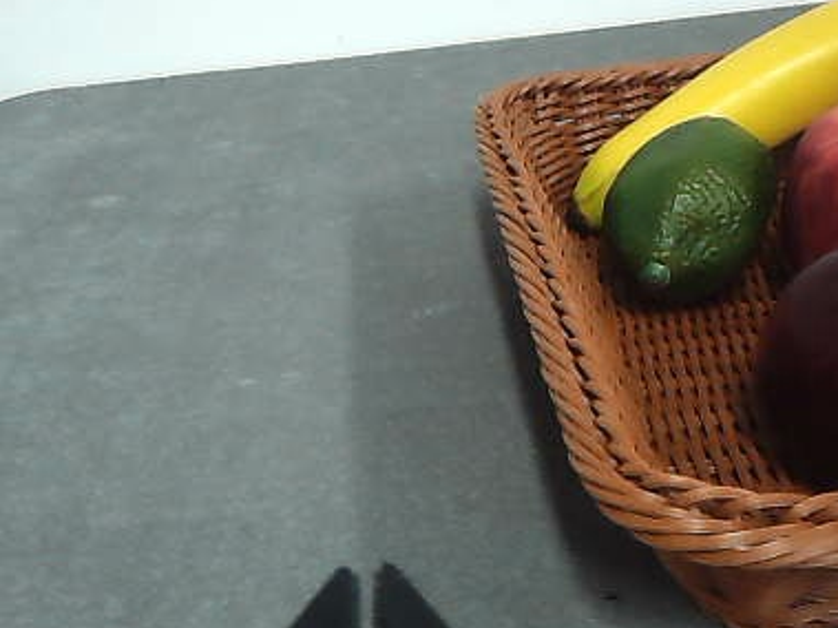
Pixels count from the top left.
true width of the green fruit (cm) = 5.3
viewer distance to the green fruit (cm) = 33.8
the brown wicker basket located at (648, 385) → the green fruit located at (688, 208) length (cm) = 6.1
